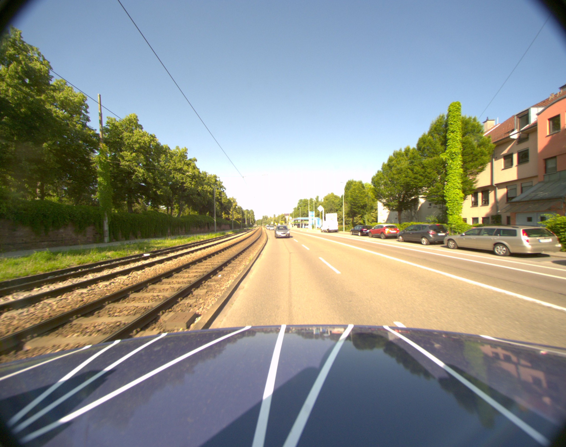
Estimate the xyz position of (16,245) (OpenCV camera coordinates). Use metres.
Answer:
(-15.55, 1.16, 11.54)

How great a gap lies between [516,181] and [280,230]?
21519mm

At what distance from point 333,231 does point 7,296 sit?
39525 mm

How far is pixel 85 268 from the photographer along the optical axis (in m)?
7.72

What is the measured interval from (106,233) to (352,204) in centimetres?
3300

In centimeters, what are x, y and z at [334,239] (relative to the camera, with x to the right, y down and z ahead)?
(543, 147, 2151)

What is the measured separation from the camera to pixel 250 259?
9.49 metres

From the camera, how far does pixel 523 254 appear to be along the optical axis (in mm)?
8963

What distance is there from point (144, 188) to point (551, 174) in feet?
128

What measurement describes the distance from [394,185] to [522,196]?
1089 cm

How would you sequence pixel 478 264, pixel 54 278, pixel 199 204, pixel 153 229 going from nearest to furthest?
pixel 54 278 → pixel 478 264 → pixel 153 229 → pixel 199 204

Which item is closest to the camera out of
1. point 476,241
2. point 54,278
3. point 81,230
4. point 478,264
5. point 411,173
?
point 54,278

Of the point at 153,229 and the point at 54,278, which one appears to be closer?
the point at 54,278

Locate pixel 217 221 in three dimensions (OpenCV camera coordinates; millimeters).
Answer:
(-15570, -1003, 46696)

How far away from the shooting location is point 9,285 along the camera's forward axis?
5.51m

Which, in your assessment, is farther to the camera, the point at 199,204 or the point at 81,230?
the point at 199,204

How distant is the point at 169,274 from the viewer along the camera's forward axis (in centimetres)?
736

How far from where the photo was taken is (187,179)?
35.4 m

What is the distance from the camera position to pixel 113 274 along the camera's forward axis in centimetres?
754

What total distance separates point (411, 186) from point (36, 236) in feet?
102

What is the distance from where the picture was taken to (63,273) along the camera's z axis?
699 centimetres

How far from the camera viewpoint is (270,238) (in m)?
25.0

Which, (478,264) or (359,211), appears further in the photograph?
(359,211)
